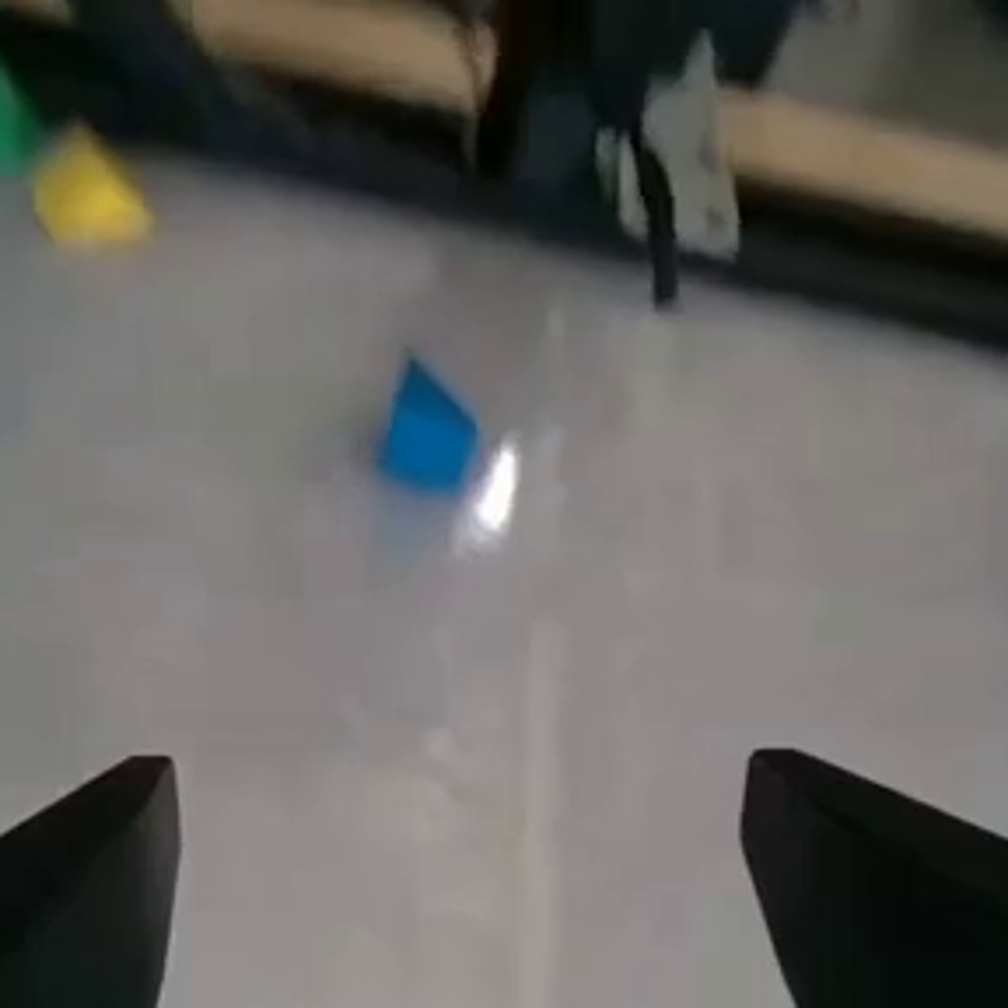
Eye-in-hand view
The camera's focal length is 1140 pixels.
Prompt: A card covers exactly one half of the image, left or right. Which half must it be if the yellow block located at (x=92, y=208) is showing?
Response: right

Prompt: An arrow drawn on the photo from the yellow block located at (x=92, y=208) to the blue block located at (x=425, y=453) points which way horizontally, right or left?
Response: right

